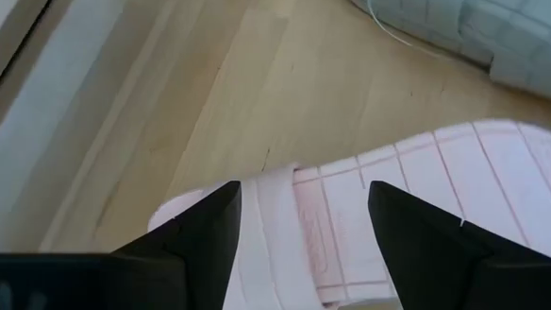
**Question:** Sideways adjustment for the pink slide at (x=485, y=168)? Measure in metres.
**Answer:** right: 0.114m

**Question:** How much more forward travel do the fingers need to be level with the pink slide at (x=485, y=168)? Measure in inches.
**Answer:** 2.5in

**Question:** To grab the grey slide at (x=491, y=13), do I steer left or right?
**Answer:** right

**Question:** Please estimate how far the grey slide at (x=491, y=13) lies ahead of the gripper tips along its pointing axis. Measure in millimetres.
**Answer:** 137mm

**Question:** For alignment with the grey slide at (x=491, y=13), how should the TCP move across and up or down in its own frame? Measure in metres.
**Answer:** right: 0.146m; up: 0.068m

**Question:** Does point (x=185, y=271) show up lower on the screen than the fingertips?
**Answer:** yes

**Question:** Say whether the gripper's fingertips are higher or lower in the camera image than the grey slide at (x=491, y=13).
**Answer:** lower

